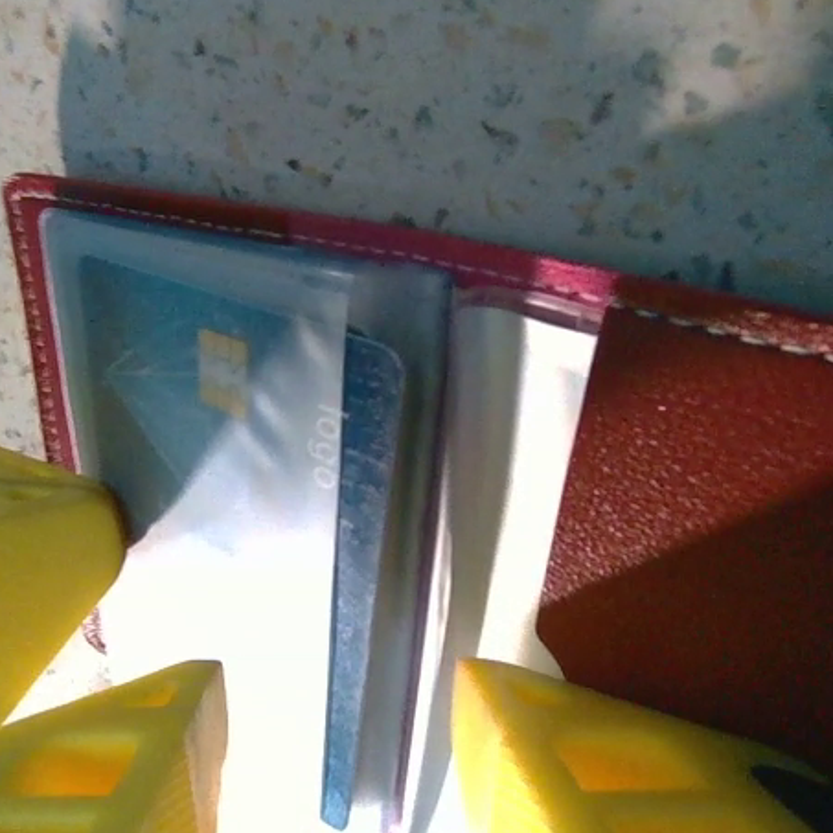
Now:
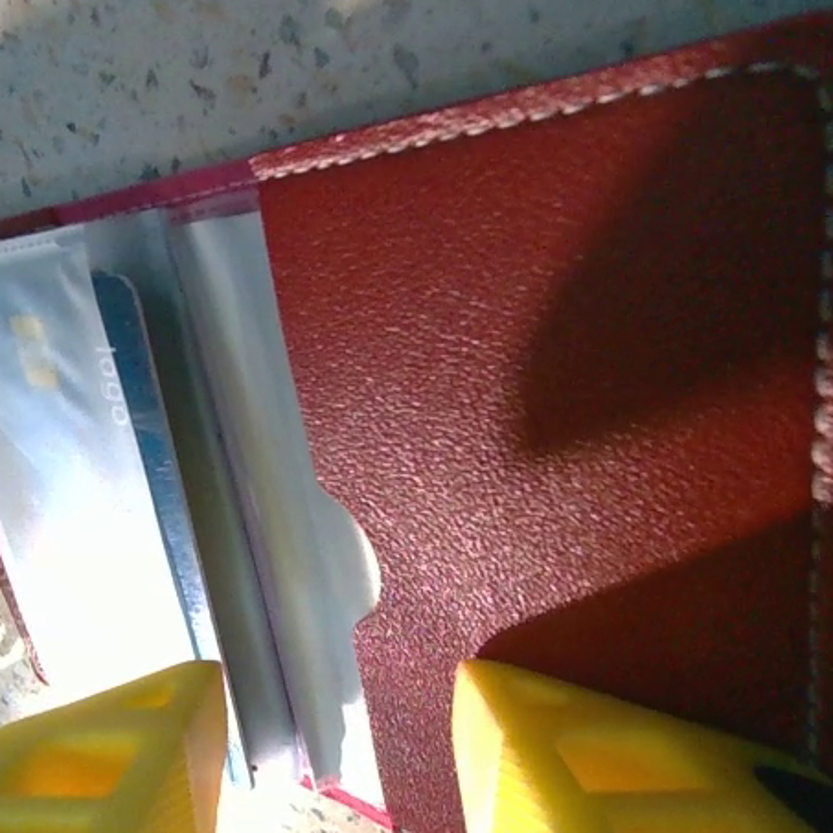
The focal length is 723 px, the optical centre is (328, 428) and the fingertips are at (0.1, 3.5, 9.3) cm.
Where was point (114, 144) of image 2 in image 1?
[355, 186]
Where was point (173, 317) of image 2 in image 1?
[424, 395]
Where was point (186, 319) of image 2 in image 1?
[436, 398]
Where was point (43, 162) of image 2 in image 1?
[250, 180]
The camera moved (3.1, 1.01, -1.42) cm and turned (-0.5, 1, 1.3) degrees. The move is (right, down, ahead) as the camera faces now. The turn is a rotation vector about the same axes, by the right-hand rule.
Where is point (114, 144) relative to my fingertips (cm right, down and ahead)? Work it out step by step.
Match in image 1: (355, 186)
Lens distortion: small
Corrected for the turn = (355, 186) rotated by (0.5, -1, -1.3) degrees = (337, 179)
Shift in x = 337 - 114 = 223 px
Pixels from centre = 337 - 328 = 9 px
Depth = (focal length × move right - pixels from centre × move ahead) / shift = (723 × 3.1 - 9 × (-1.42)) / 223 = (2241.3 - (-12.78)) / 223 = 2254.08 / 223 = 10.1 cm
Right of the camera = (x - centre x) × depth / focal length = (114 - 328) × 10.1 / 723 = -3.0 cm
Down from the camera = (y - centre y) × depth / focal length = (144 - 428) × 10.1 / 723 = -4.0 cm
Offset = (right, down, depth) - fingertips = (-3.0, -4.0, 10.1) - (0.1, 3.5, 9.3) = (-3.1, -7.5, 0.8) cm
Between the fingers? no
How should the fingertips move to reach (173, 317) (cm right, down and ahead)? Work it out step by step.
Match in image 1: (424, 395)
Lens distortion: small
Corrected for the turn = (424, 395) rotated by (0.5, -1, -1.3) degrees = (410, 387)
Shift in x = 410 - 173 = 237 px
Pixels from centre = 410 - 328 = 82 px
Depth = (focal length × move right - pixels from centre × move ahead) / shift = (723 × 3.1 - 82 × (-1.42)) / 237 = (2241.3 - (-116.44)) / 237 = 2357.74 / 237 = 9.9 cm
Right of the camera = (x - centre x) × depth / focal length = (173 - 328) × 9.9 / 723 = -2.1 cm
Down from the camera = (y - centre y) × depth / focal length = (317 - 428) × 9.9 / 723 = -1.5 cm
Offset = (right, down, depth) - fingertips = (-2.1, -1.5, 9.9) - (0.1, 3.5, 9.3) = (-2.2, -5.0, 0.6) cm
Between the fingers? no
